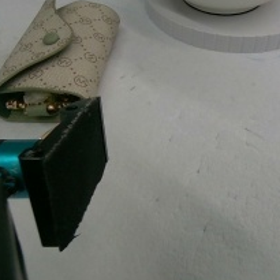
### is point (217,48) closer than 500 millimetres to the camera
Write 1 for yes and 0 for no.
1

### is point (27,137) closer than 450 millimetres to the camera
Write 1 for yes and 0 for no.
1

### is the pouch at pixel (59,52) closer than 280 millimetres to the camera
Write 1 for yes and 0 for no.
1

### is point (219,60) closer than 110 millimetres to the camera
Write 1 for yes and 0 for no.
0

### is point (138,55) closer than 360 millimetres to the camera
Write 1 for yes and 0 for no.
1

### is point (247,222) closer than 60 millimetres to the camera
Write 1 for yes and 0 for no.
0

